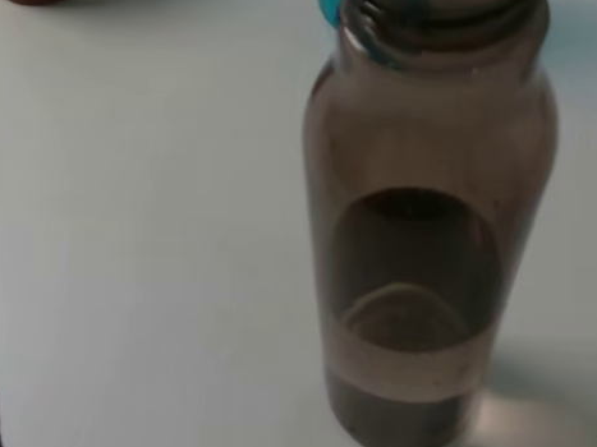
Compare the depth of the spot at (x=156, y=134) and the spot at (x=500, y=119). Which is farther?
It's the spot at (x=156, y=134).
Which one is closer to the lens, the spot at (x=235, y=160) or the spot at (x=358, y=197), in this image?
The spot at (x=358, y=197), it seems.
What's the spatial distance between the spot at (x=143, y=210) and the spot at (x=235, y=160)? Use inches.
That's roughly 2.2 in.
